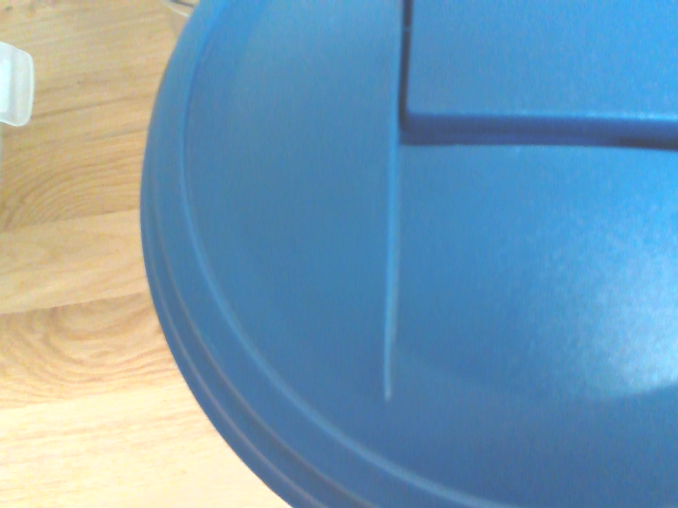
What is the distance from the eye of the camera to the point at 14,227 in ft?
1.19

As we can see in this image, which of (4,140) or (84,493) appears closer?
(84,493)

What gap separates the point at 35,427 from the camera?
323mm

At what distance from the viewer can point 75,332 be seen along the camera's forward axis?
34.0 cm

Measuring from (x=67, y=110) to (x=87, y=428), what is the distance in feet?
0.62

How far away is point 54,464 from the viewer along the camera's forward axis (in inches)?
12.46

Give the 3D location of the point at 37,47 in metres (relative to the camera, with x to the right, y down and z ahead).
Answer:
(-0.189, -0.126, 0.405)

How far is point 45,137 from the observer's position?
382 mm

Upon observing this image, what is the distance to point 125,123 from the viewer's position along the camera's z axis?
1.266 feet

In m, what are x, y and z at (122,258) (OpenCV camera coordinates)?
(-0.120, 0.006, 0.355)

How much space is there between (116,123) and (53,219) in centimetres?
6.8

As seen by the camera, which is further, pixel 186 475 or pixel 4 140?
pixel 4 140

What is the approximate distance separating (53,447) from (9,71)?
217mm

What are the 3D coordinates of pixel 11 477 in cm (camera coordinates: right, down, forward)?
(-16.0, 11.2, 31.4)

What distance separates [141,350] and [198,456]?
0.06 meters

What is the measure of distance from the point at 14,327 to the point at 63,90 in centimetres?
14.8

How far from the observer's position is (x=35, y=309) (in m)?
0.34

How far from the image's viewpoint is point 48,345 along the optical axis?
1.108 feet

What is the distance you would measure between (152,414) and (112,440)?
0.072 ft

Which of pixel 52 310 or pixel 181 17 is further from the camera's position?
pixel 181 17

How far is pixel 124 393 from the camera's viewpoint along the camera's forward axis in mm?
328
